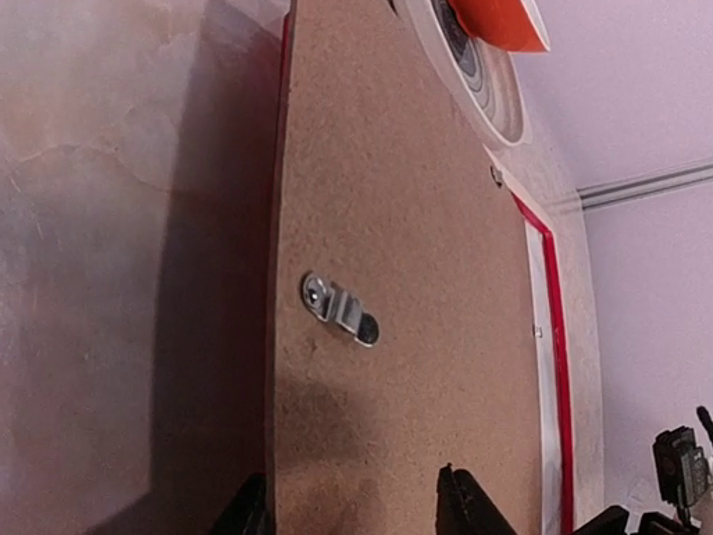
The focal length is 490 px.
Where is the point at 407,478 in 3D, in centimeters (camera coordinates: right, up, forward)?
(1.4, -5.9, 12.8)

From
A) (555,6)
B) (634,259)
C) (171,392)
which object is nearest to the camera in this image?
(171,392)

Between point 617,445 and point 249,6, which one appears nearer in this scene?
point 249,6

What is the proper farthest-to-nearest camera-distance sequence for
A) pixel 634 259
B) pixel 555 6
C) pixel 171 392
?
1. pixel 634 259
2. pixel 555 6
3. pixel 171 392

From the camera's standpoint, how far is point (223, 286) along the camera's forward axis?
134 millimetres

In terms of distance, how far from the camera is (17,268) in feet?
0.28

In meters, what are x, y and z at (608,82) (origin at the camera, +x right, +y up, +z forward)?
(0.335, 0.242, 0.561)

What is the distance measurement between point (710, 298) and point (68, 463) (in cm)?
86.1

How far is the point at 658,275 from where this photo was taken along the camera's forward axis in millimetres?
729

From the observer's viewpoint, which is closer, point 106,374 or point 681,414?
point 106,374

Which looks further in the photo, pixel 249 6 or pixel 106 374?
pixel 249 6

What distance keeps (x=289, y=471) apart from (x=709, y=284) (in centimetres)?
83.3

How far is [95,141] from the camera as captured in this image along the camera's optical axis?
0.348ft

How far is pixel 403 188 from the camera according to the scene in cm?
15.4

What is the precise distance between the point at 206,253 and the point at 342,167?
1.75 inches

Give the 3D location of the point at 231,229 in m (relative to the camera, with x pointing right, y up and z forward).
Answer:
(-0.036, 0.011, 0.140)

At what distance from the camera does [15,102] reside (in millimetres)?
88

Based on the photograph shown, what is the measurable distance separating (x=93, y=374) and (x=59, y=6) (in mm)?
94

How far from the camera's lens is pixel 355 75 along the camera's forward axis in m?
0.14

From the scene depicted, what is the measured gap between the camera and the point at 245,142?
0.15 meters

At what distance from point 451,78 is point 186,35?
0.17 meters

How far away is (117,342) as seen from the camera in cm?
10.4
